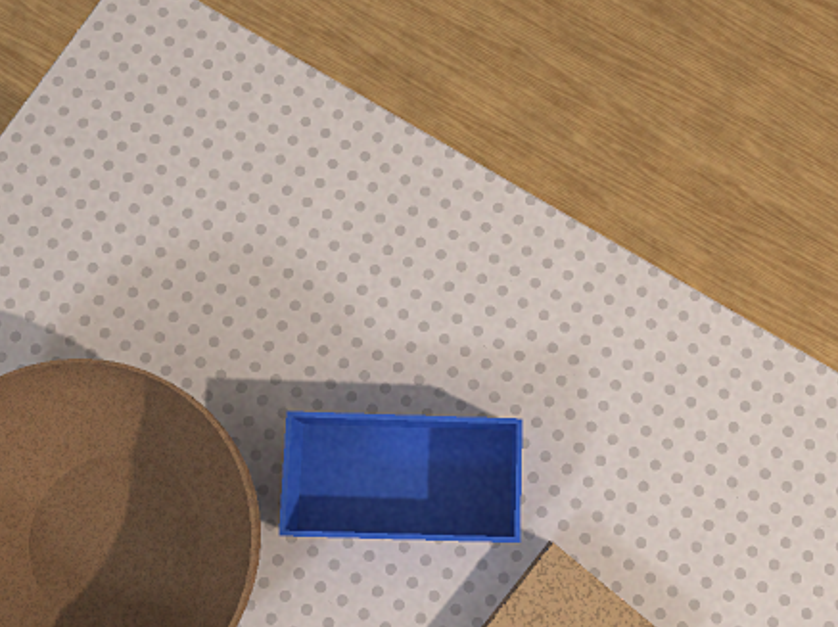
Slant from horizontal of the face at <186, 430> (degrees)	46°
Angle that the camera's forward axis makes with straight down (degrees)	12°
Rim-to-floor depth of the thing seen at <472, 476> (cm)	4.0cm
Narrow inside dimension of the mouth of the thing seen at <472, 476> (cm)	5.8cm
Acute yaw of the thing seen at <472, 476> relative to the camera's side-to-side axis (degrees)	2°
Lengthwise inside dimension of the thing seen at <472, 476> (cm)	11.7cm
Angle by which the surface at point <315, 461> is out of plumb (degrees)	90°
